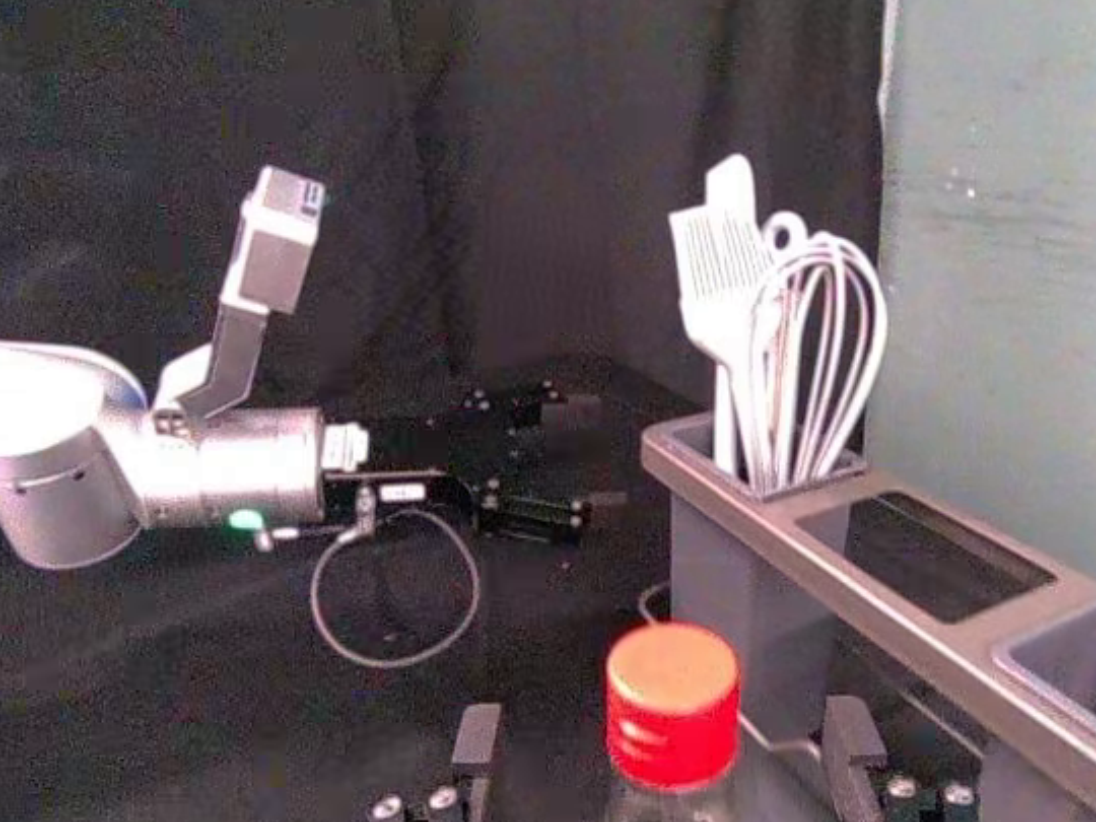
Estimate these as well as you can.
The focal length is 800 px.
the red cap span across (inches) = 1.1
distance camera to the red cap (inches) = 6.8
